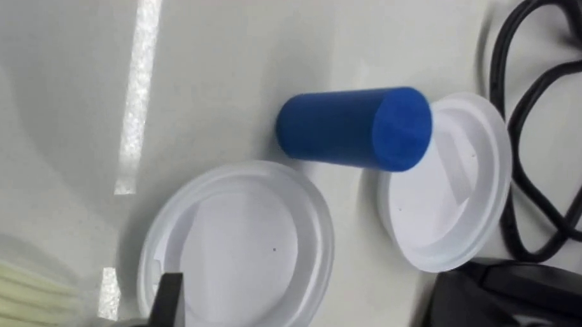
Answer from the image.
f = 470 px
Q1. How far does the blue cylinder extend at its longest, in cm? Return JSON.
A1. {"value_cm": 6.5}

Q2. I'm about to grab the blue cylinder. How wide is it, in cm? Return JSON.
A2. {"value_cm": 2.7}

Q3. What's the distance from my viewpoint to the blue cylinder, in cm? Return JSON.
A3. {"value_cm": 16.1}

